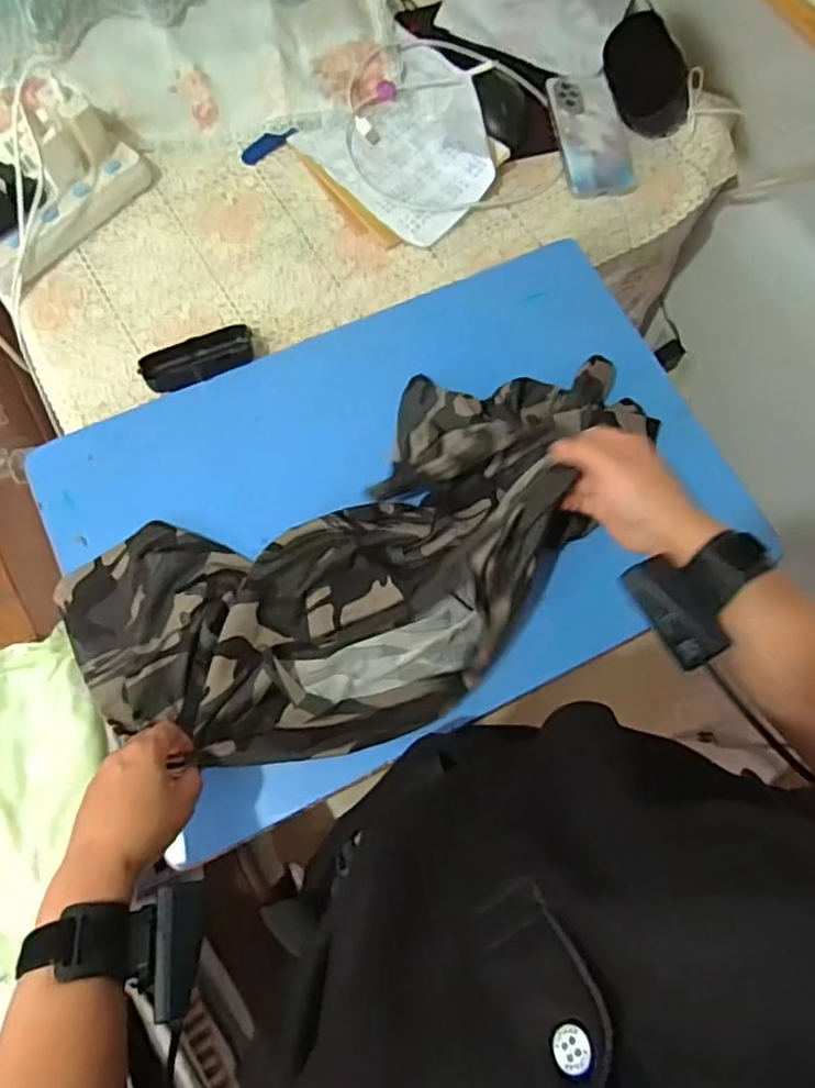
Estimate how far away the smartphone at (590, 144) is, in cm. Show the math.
Edge pixels: (578, 77), (609, 196)
True size parallel to the image plane ≈ 14.2 cm
Size in the image = √((609 - 578)² + (196 - 77)²) = 123 px
Focal length ≈ 670 px
Distance = focal length · true size / size in the image = 670 · 14.2 / 123 = 77.3 cm
